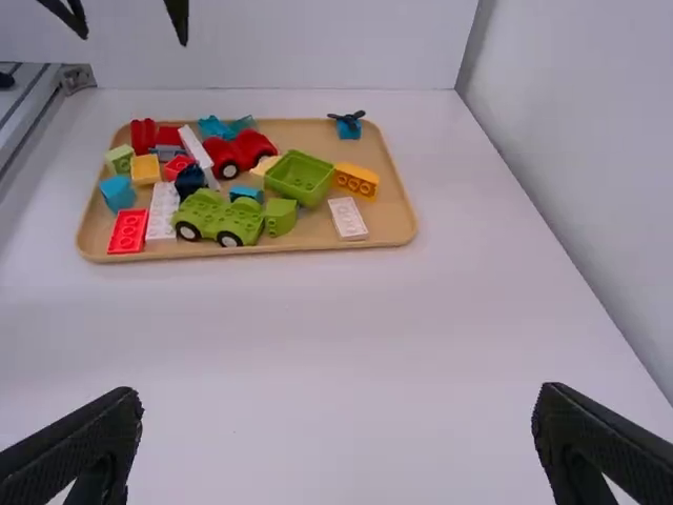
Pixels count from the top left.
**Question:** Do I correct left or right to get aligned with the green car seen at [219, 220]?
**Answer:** Left

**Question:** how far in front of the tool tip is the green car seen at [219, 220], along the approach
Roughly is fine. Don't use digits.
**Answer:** Three hundred fifty-two millimetres

